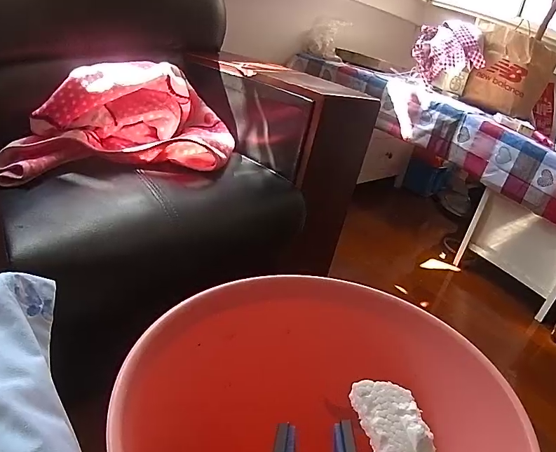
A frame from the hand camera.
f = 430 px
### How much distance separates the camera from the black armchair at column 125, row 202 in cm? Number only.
67.6

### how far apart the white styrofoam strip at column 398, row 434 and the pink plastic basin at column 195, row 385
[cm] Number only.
13.3

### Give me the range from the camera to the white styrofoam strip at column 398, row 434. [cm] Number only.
16.7

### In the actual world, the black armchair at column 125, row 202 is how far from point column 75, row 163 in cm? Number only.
17.4

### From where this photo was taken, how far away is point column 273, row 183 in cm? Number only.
84.6

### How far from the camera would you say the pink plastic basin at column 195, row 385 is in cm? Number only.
24.9

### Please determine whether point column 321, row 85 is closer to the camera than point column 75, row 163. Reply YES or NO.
NO.

